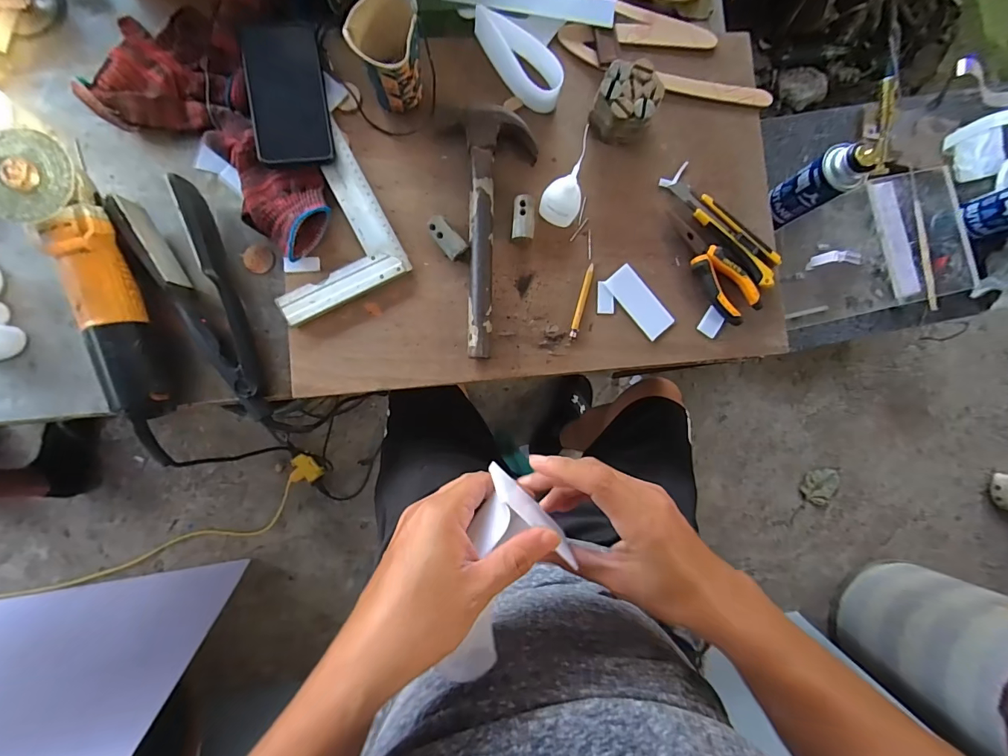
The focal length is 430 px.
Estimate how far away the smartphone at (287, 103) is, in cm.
48.5
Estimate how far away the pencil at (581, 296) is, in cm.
52.0
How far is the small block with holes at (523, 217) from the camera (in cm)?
51.2
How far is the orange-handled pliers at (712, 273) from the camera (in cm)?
52.5
